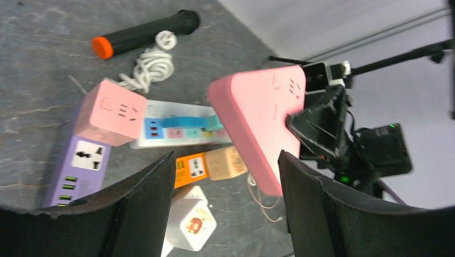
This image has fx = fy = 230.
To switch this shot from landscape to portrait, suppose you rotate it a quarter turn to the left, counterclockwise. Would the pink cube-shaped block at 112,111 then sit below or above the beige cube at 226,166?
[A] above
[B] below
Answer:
[B] below
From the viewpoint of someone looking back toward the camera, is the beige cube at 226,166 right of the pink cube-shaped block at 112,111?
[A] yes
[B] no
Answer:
[B] no
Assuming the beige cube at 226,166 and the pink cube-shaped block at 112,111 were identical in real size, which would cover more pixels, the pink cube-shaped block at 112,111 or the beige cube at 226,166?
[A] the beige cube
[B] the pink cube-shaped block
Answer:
[B] the pink cube-shaped block
